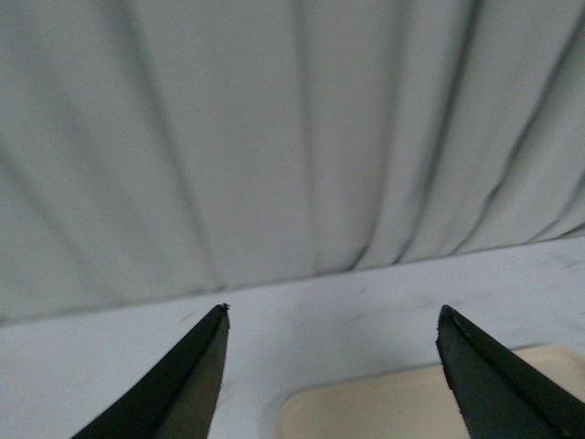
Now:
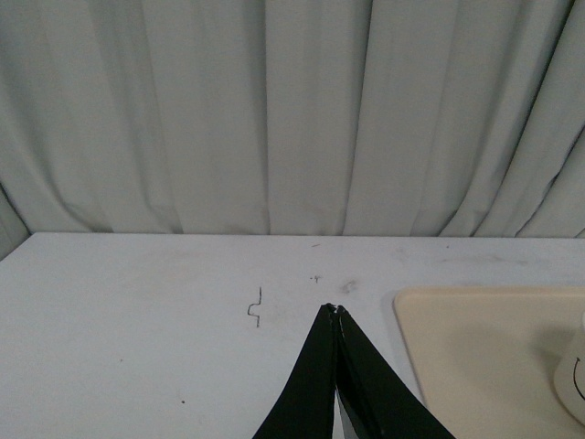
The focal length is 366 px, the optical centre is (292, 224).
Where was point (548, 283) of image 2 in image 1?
hidden
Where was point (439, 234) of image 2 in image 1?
[353, 268]
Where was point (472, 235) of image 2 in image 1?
[396, 263]
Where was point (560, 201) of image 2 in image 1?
[504, 216]
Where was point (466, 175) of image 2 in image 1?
[371, 205]
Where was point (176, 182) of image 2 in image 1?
out of view
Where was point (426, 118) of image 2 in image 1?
[287, 148]
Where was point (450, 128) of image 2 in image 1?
[331, 152]
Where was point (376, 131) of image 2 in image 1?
[213, 176]
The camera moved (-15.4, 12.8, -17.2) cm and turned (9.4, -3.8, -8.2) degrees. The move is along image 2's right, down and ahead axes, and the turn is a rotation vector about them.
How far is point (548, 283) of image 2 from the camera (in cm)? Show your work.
In image 1: hidden, so can't triangulate
Depth by eye ≈ 51.6 cm
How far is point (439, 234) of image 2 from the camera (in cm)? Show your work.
In image 1: (353, 268)
Lens distortion: small
Corrected for the turn = (353, 268) rotated by (-9.4, 3.8, 8.2) degrees = (369, 342)
Shift in y = 342 - 234 = 108 px
Pixels from centre = 342 - 224 = 118 px
Depth = (focal length * move down - pixels from centre * move ahead) / shift = (366 * 12.8 - 118 * (-17.2)) / 108 = (4684.8 - (-2029.6)) / 108 = 6714.4 / 108 = 62.2 cm
